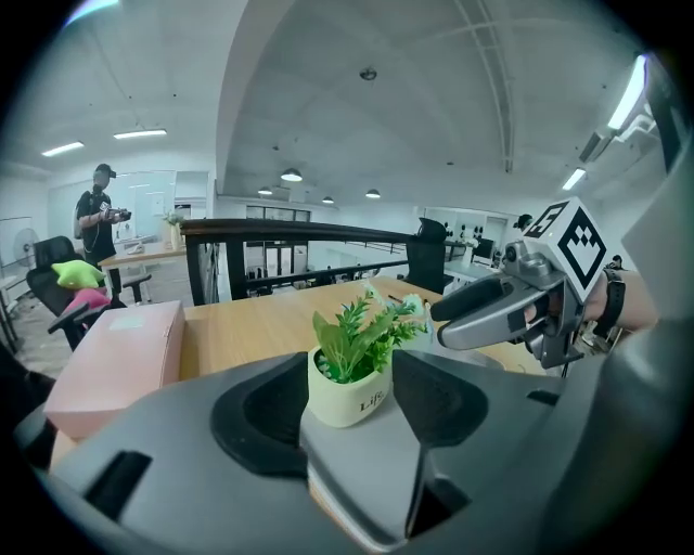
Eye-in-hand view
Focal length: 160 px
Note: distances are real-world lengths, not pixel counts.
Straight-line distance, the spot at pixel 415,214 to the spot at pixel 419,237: 552.6 cm.
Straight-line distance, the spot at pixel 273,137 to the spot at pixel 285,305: 512.0 cm.
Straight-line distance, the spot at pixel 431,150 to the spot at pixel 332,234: 501.7 cm.
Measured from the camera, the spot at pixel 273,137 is 340.4 cm away.
